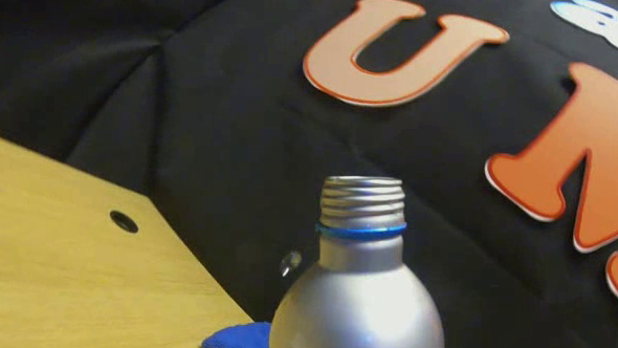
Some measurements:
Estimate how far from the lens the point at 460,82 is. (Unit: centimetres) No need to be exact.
45

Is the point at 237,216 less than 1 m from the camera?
yep

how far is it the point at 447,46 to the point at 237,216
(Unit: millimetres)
461

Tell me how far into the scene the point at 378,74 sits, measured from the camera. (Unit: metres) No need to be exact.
0.50

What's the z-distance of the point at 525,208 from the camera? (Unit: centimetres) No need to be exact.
35

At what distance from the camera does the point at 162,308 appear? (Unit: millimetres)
326

